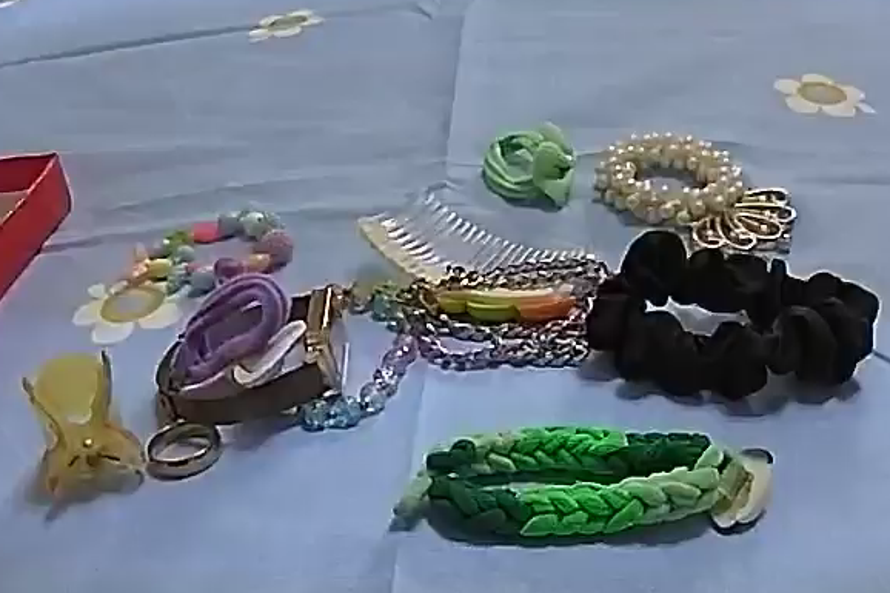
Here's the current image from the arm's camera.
If the photo were flipped horizontally, which side would the black scrunchie be on, right or left?
left

Which side edge, right or left, could the black scrunchie reach only after the longer sideways trip?
left

